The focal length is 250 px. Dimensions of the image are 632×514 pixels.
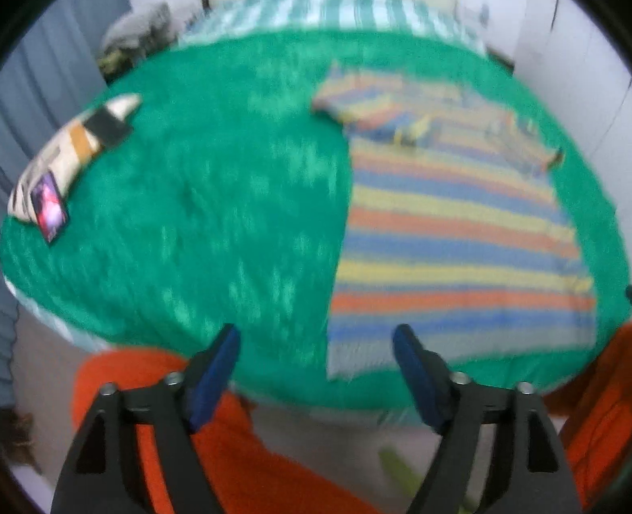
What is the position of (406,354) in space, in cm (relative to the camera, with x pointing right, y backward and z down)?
(3.9, -9.6, 4.1)

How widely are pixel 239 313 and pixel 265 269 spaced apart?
0.044 meters

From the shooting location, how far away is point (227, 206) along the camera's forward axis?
0.810 ft

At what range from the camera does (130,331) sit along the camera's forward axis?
0.646 ft

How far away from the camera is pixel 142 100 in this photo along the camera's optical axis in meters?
0.421

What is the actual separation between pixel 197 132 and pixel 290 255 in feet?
0.873

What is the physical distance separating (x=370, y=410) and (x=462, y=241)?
0.181 m

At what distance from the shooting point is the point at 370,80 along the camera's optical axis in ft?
1.211

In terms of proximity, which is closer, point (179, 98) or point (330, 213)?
point (330, 213)

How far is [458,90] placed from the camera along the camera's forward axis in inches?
14.35

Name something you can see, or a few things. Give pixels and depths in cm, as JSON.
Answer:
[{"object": "green bedspread", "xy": [206, 204], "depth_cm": 25.0}, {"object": "striped sweater", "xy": [460, 244], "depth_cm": 21.7}]

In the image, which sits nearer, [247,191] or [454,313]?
[454,313]

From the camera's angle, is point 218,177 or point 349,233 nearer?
point 349,233

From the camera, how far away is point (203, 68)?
465 mm

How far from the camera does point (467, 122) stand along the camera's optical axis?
0.314 meters

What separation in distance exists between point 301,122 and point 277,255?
8.14 inches

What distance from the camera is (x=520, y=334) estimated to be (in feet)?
0.573

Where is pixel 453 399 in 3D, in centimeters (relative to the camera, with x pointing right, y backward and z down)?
(4.7, -6.6, 4.8)
